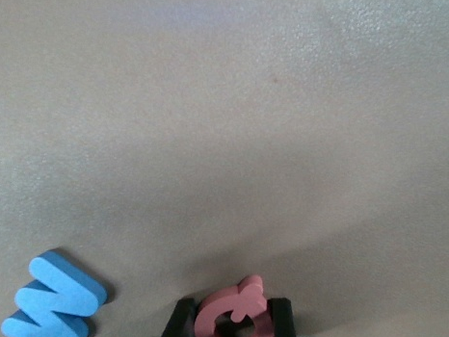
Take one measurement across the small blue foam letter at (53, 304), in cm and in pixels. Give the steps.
Physical span: about 2.7 cm
Opposite edges: (20, 289), (81, 317)
Span in the image = sqrt((81 - 20)^2 + (317 - 289)^2) = 67 px
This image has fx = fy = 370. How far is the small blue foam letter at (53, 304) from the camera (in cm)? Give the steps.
Depth = focal length * physical span / span in the image = 370 * 2.7 / 67 = 14.9 cm
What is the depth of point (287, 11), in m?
0.13
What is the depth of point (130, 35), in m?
0.14
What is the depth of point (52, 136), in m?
0.14
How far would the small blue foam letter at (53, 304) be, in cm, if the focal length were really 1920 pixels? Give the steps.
Depth = focal length * physical span / span in the image = 1920 * 2.7 / 67 = 77.4 cm
